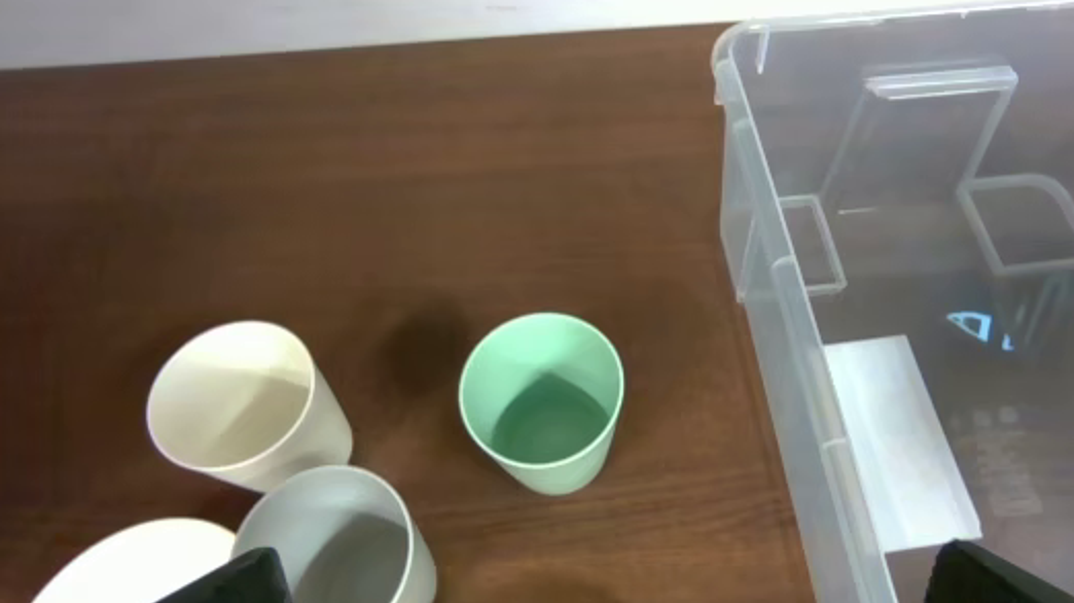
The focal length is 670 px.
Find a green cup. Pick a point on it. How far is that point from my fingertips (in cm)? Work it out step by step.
Where the fingertips would meet: pixel (609, 582), depth ≈ 9.5 cm
Green cup: pixel (544, 373), depth ≈ 36.9 cm
Forward = object depth - fingertip depth = 36.9 - 9.5 = 27.4 cm
Right of the fingertips ≈ -3.9 cm
Down from the fingertips ≈ -1.9 cm
Distance = √(forward² + right² + down²) = √(27.4² + (-3.9)² + (-1.9)²) = 27.7 cm
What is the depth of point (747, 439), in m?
0.388
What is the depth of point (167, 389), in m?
0.318
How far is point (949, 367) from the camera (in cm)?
40.6
